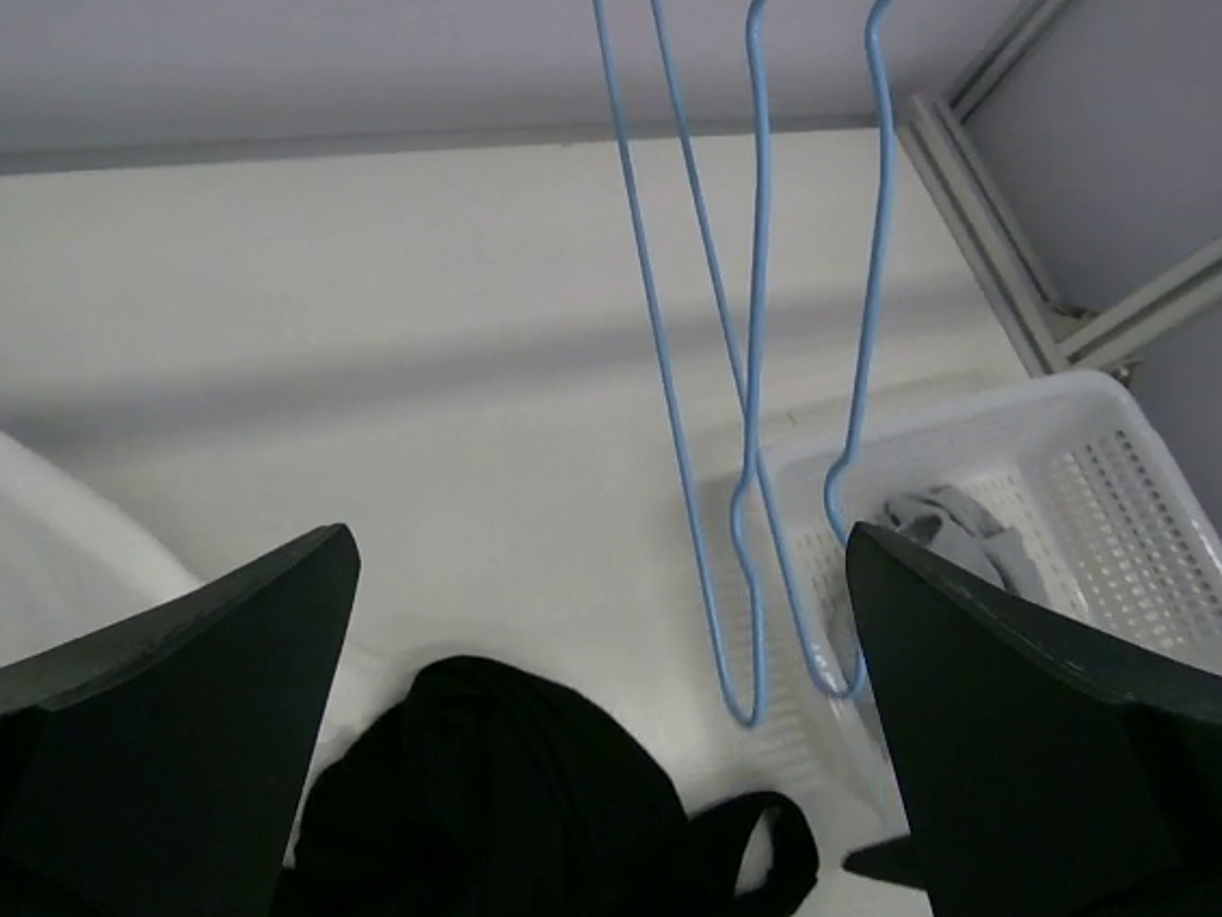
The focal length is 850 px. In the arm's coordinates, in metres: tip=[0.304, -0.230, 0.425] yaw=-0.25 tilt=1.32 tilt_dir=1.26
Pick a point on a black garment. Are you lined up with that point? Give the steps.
Black garment: pixel (496, 818)
Where the gripper would land if lowered vertically: (447, 735)
Error right in the picture ≈ 0.029 m
Error up in the picture ≈ -0.042 m
Picture right, in the arm's axes = (cos(yaw), sin(yaw)) = (cos(-0.25), sin(-0.25)) = (0.969, -0.247)
Picture up, in the arm's axes = (-sin(yaw), cos(yaw)) = (0.247, 0.969)
Move = error right × picture right + error up × picture up = 0.029 × (0.969, -0.247) + (-0.042) × (0.247, 0.969) = (0.018, -0.048) m
Target = tip + move = (0.304, -0.230) + (0.018, -0.048) = (0.322, -0.278) m
Length of the move = √(0.018² + (-0.048)²) = 0.051 m
Lined up (within 0.02 m)? 0.051 ≥ 0.02, so no
